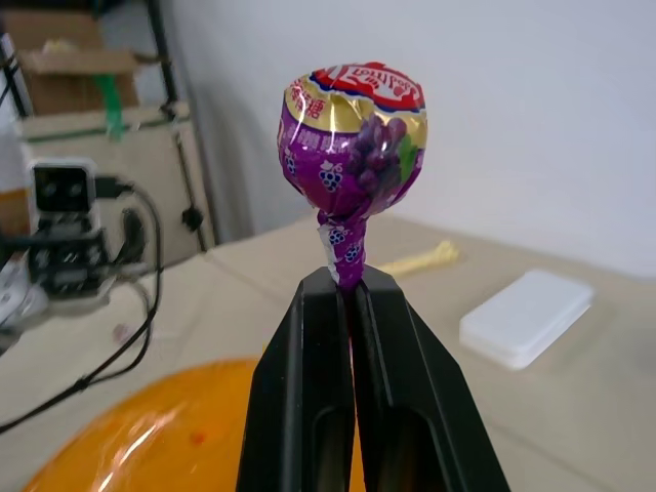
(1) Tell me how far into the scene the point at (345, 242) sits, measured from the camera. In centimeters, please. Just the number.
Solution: 7.8
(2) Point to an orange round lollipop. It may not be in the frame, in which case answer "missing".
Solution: missing
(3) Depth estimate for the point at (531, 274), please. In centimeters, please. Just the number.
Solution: 50.3
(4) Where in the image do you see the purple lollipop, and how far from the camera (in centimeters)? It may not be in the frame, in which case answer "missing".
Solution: (354, 138), 6.9 cm
